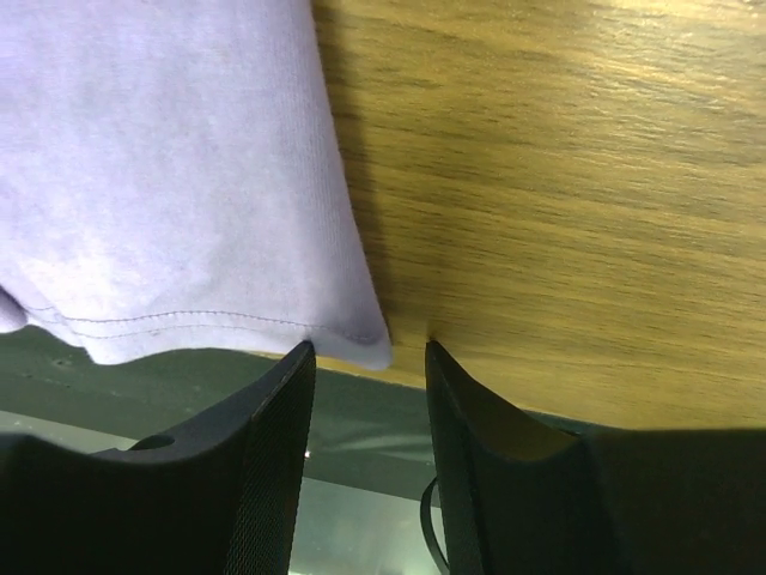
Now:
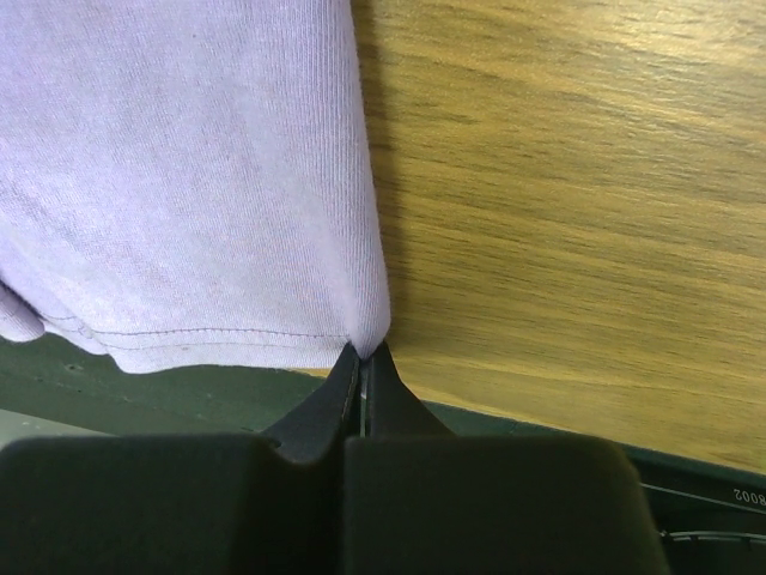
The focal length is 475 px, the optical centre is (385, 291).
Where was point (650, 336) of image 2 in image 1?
[629, 310]
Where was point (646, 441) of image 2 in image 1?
[635, 424]
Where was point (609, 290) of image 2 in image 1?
[585, 262]
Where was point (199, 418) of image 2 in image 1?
[188, 413]
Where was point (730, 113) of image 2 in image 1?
[691, 68]
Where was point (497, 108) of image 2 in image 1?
[458, 70]
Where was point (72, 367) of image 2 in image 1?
[60, 362]
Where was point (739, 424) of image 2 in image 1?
[725, 403]
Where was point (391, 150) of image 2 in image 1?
[357, 119]
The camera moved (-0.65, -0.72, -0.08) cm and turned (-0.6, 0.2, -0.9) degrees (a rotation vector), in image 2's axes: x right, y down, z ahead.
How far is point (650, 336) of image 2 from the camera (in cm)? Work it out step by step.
Same point in image 1: (629, 310)
Lens distortion: small
Corrected for the turn = (629, 310) rotated by (0.6, -0.2, 0.9) degrees = (627, 309)
Shift in y = 309 − 336 = -27 px
Pixels from centre = 309 − 291 = 18 px
Depth = (focal length × move down − pixels from centre × move ahead) ÷ shift = (475 × (-0.72) − 18 × (-0.08)) ÷ (-27) = (-342 − (-1.44)) ÷ (-27) = -340.56 ÷ (-27) = 12.6 cm
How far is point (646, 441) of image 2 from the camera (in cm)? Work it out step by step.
Same point in image 1: (635, 424)
Lens distortion: small
Corrected for the turn = (635, 424) rotated by (0.6, -0.2, 0.9) degrees = (630, 422)
Shift in y = 422 − 441 = -19 px
Pixels from centre = 422 − 291 = 131 px
Depth = (focal length × move down − pixels from centre × move ahead) ÷ shift = (475 × (-0.72) − 131 × (-0.08)) ÷ (-19) = (-342 − (-10.48)) ÷ (-19) = -331.52 ÷ (-19) = 17.4 cm
